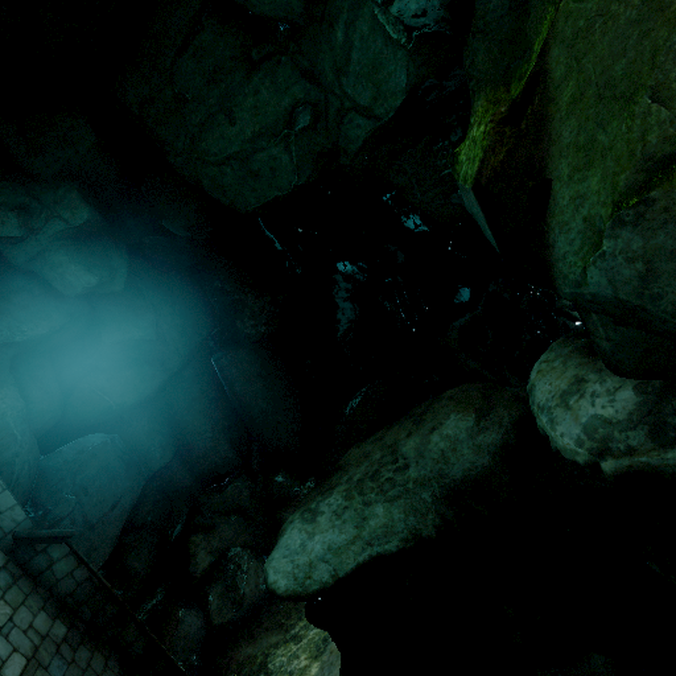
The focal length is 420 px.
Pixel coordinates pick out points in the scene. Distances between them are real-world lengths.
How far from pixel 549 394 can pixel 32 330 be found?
11.1 meters

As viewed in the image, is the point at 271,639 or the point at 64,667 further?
the point at 271,639

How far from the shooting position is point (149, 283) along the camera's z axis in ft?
48.1

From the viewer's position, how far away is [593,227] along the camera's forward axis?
10.7 ft

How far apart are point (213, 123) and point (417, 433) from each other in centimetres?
764

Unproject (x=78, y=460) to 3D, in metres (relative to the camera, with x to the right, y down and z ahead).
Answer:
(-7.74, 3.67, 12.18)

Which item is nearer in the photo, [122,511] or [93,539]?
[93,539]

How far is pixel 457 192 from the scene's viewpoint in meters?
8.19

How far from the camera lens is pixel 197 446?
16.4 meters

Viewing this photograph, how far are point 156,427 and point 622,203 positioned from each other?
52.3 feet

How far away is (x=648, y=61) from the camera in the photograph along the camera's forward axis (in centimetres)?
290

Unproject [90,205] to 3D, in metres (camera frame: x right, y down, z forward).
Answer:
(-5.88, -3.12, 10.00)

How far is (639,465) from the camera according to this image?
340 centimetres

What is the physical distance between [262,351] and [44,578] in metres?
11.0

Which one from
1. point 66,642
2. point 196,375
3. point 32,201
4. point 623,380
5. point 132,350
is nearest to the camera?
point 623,380

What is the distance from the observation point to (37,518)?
10508 mm

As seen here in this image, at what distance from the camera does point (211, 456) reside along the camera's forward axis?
54.3 feet

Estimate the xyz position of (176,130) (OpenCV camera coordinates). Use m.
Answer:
(-3.53, -4.49, 9.31)

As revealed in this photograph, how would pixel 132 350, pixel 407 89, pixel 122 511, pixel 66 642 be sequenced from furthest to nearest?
pixel 132 350, pixel 122 511, pixel 66 642, pixel 407 89

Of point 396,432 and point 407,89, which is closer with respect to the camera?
point 407,89

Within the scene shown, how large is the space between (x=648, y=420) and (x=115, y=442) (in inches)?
609

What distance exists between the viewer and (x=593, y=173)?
126 inches

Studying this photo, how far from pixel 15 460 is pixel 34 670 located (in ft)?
14.1
